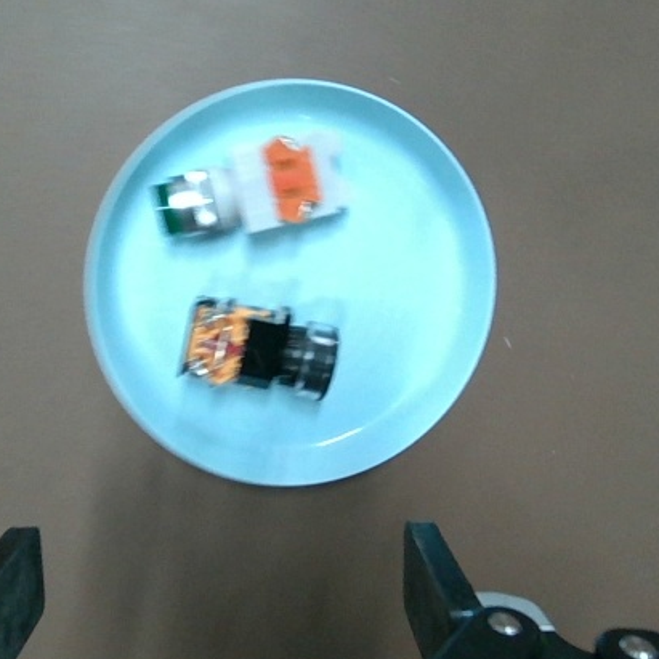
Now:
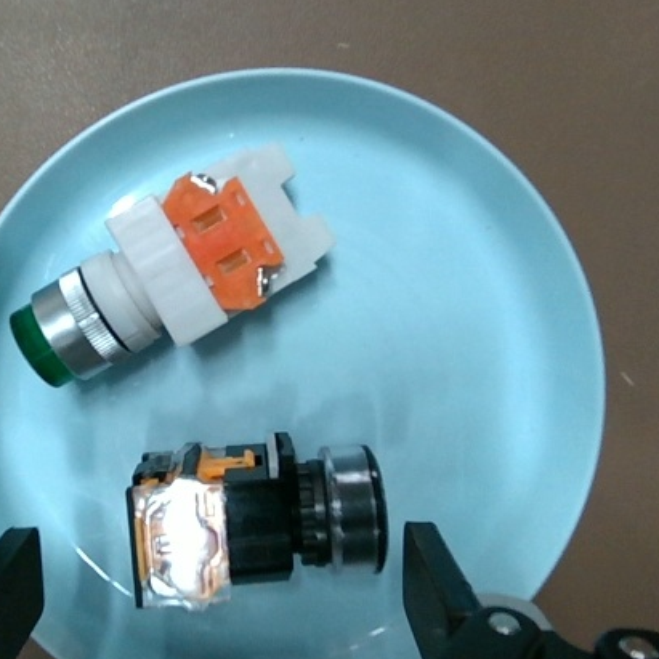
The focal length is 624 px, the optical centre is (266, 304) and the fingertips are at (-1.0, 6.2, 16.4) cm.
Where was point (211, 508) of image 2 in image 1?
[235, 333]
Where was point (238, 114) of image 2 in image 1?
[318, 106]
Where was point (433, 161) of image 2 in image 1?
[426, 169]
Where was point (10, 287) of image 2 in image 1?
[152, 169]
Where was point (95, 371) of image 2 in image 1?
[195, 232]
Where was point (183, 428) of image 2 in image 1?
[227, 287]
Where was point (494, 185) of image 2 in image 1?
[458, 195]
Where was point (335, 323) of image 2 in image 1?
[338, 249]
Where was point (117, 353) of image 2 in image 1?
[214, 226]
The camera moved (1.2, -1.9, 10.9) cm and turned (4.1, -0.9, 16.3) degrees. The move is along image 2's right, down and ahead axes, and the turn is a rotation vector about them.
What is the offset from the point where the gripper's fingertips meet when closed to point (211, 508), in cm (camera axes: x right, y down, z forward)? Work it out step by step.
Match in image 1: (235, 333)
Lens distortion: small
With the camera's turn undone = (235, 333) rotated by (-4.1, 0.9, -16.3) degrees = (260, 384)
Shift in y = 384 - 508 = -124 px
Pixels from centre = 384 - 304 = 80 px
Depth = (focal length * move down - pixels from centre * move ahead) / shift = (624 * (-1.9) - 80 * 10.9) / (-124) = (-1185.6 - 872) / (-124) = -2057.6 / (-124) = 16.6 cm
Right of the camera = (x - centre x) * depth / focal length = (211 - 266) * 16.6 / 624 = -1.5 cm
Down from the camera = (y - centre y) * depth / focal length = (508 - 304) * 16.6 / 624 = 5.4 cm
Offset = (right, down, depth) - fingertips = (-1.5, 5.4, 16.6) - (-1.0, 6.2, 16.4) = (-0.5, -0.8, 0.2) cm
Between the fingers? yes
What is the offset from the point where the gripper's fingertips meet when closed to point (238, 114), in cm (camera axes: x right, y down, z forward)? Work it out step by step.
Match in image 1: (318, 106)
Lens distortion: small
With the camera's turn undone = (318, 106) rotated by (-4.1, 0.9, -16.3) degrees = (276, 146)
Shift in x = 276 - 238 = 38 px
Pixels from centre = 276 - 266 = 10 px
Depth = (focal length * move right - pixels from centre * move ahead) / shift = (624 * 1.2 - 10 * 10.9) / 38 = (748.8 - 109) / 38 = 639.8 / 38 = 16.8 cm
Right of the camera = (x - centre x) * depth / focal length = (238 - 266) * 16.8 / 624 = -0.8 cm
Down from the camera = (y - centre y) * depth / focal length = (114 - 304) * 16.8 / 624 = -5.1 cm
Offset = (right, down, depth) - fingertips = (-0.8, -5.1, 16.8) - (-1.0, 6.2, 16.4) = (0.2, -11.3, 0.4) cm
Between the fingers? no
